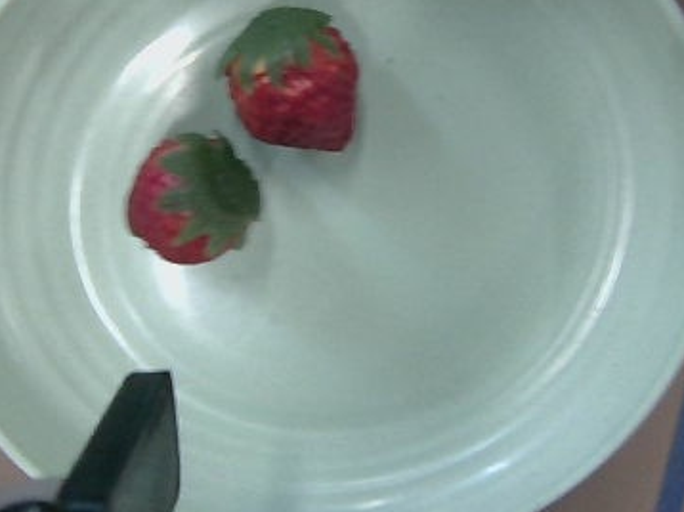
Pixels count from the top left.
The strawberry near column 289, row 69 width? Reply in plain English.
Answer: Best guess: 1.3 inches.
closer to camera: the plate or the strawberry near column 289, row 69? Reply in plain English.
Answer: the strawberry
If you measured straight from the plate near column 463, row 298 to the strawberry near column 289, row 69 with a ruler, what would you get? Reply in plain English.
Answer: My estimate is 3.4 inches.
